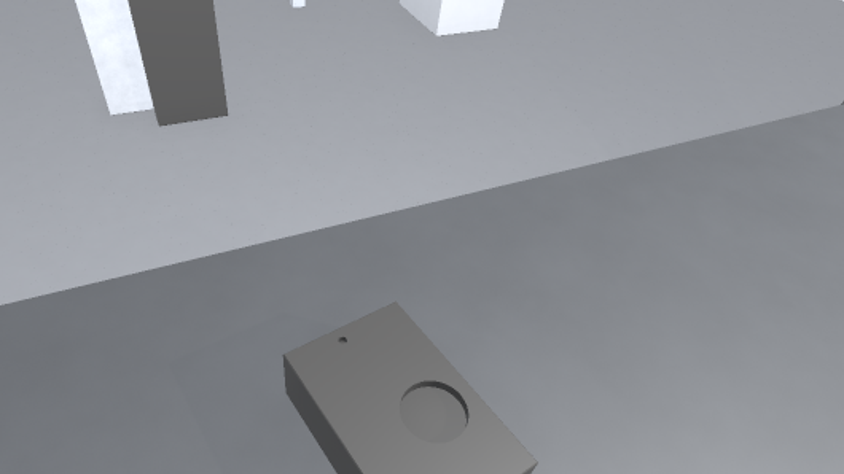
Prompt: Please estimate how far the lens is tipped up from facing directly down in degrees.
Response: About 48 deg.

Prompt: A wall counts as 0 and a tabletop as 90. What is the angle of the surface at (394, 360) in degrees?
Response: About 90 deg.

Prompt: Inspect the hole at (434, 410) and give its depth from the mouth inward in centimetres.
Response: About 0.5 cm.

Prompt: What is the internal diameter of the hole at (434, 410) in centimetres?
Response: About 3.0 cm.

